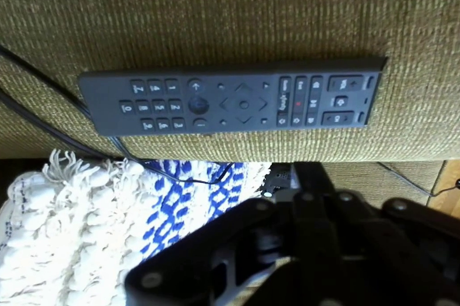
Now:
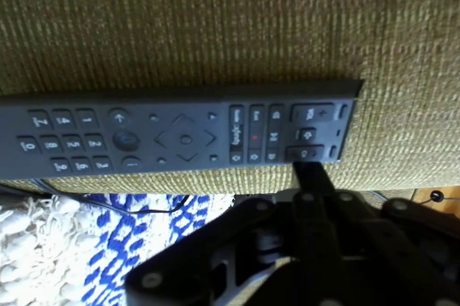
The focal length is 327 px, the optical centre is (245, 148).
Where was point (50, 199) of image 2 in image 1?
[122, 161]
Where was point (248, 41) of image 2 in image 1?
[294, 26]
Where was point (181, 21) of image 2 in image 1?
[243, 11]
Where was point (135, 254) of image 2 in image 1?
[181, 220]
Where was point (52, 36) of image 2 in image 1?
[145, 25]
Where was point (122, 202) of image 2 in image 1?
[172, 171]
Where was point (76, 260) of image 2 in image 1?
[139, 216]
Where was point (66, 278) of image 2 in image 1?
[130, 231]
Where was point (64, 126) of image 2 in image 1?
[154, 93]
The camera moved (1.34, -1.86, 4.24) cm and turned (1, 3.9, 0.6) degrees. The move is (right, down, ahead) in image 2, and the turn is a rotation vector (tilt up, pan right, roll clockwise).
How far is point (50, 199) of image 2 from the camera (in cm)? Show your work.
Match in image 1: (122, 161)
Lens distortion: small
Without the rotation = (122, 161) rotated by (-1, -3.9, -0.6) degrees = (96, 169)
Shift in x = 96 - 50 = 46 px
Pixels from centre = 96 - 245 = -149 px
Depth = (focal length × move right - pixels from centre × move ahead) / shift = (327 × 1.34 - (-149) × 4.24) / 46 = (438.18 - (-631.76)) / 46 = 1069.94 / 46 = 23.3 cm
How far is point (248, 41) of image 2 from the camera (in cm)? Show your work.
Match in image 1: (294, 26)
Lens distortion: small
Without the rotation = (294, 26) rotated by (-1, -3.9, -0.6) degrees = (270, 33)
Shift in x = 270 - 248 = 22 px
Pixels from centre = 270 - 245 = 25 px
Depth = (focal length × move right - pixels from centre × move ahead) / shift = (327 × 1.34 - 25 × 4.24) / 22 = (438.18 - 106) / 22 = 332.18 / 22 = 15.1 cm
